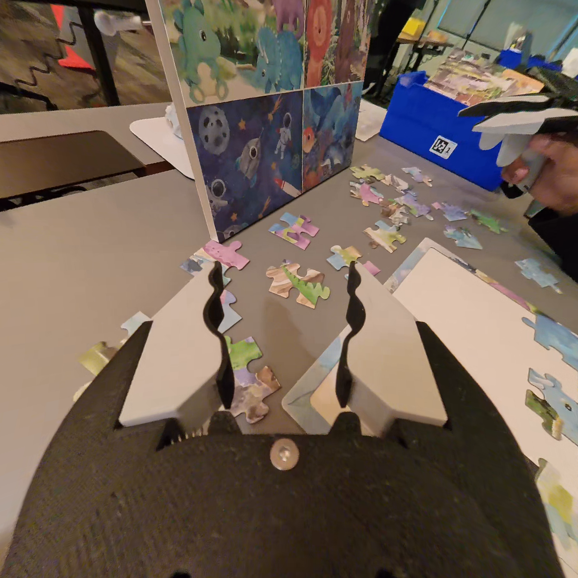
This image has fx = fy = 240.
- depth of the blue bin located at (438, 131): 18.9 in
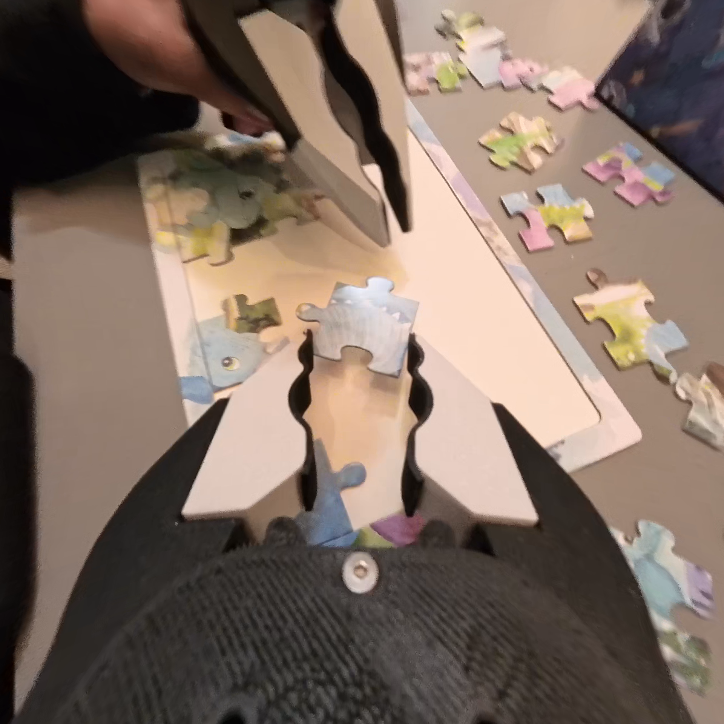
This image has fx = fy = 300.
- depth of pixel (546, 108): 9.6 in
